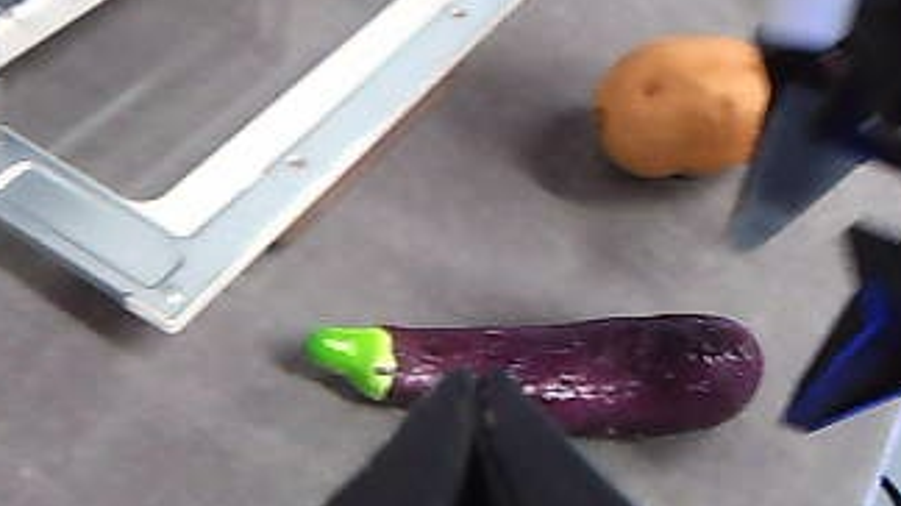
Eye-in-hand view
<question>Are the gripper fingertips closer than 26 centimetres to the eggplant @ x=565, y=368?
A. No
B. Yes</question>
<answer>A</answer>
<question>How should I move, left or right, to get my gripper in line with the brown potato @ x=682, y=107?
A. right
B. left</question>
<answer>A</answer>
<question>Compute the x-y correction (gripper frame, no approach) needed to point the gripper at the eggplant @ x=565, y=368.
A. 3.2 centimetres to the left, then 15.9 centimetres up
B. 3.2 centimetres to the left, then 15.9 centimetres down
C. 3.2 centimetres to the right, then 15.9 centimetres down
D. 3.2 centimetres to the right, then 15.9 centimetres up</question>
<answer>C</answer>
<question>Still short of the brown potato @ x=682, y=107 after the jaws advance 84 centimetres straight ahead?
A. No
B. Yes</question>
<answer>A</answer>
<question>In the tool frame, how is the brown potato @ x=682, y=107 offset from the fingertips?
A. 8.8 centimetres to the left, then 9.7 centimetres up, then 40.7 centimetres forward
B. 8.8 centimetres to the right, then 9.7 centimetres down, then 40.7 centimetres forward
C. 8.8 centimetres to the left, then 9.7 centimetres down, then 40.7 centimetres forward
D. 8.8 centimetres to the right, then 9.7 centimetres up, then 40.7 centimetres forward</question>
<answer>B</answer>
